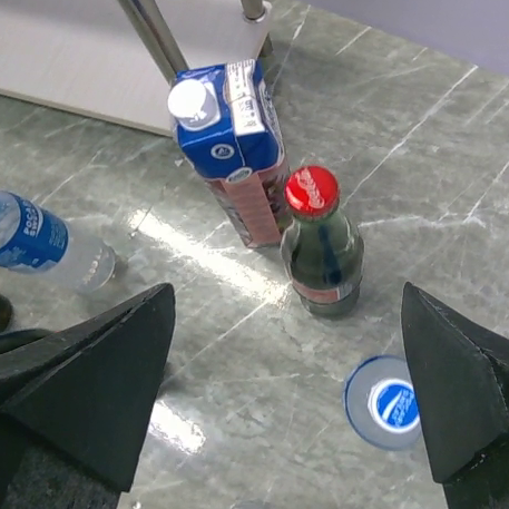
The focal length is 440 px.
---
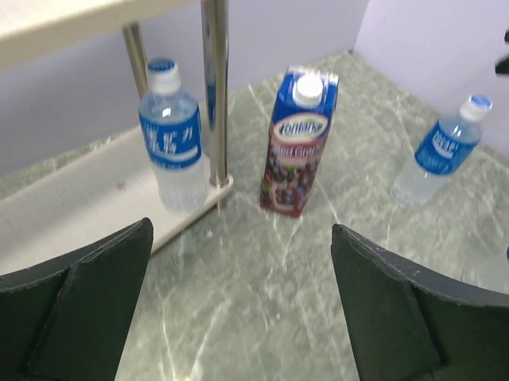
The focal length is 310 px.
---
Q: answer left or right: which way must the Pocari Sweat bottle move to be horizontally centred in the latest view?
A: left
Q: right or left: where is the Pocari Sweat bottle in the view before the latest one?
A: left
